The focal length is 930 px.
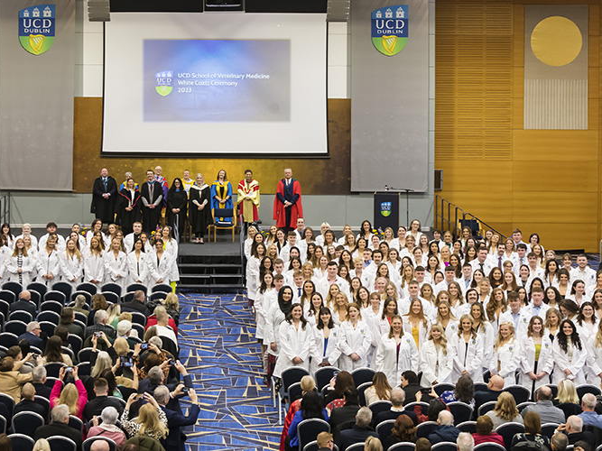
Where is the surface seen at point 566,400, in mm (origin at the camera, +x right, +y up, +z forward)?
(2520, -1667, 8841)

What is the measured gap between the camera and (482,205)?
857 inches

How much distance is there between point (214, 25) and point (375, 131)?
13.8ft

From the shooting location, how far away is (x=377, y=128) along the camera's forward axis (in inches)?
797

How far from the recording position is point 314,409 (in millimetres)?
8277

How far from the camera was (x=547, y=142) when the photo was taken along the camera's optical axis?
2168 centimetres

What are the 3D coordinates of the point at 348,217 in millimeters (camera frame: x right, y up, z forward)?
(1058, 170, 20521)

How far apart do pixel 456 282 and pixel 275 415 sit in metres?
2.98

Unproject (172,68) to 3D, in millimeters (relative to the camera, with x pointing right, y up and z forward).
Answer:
(-2796, 3436, 20158)

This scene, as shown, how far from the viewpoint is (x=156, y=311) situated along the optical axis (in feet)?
35.6

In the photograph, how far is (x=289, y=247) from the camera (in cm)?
1555

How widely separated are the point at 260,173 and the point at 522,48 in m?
6.79

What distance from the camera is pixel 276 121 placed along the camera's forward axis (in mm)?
20244

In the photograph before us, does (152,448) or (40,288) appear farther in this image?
(40,288)

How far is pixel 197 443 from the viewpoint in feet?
32.5

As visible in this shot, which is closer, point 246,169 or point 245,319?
point 245,319

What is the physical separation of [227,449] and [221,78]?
11905 millimetres

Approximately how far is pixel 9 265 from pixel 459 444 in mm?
9812

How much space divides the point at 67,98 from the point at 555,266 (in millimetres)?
11478

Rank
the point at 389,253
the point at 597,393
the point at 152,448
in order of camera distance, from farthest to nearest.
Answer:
1. the point at 389,253
2. the point at 597,393
3. the point at 152,448

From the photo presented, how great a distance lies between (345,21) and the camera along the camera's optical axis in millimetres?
19190

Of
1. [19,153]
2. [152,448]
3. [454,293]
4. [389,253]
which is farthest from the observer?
[19,153]

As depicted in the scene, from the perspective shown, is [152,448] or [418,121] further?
[418,121]
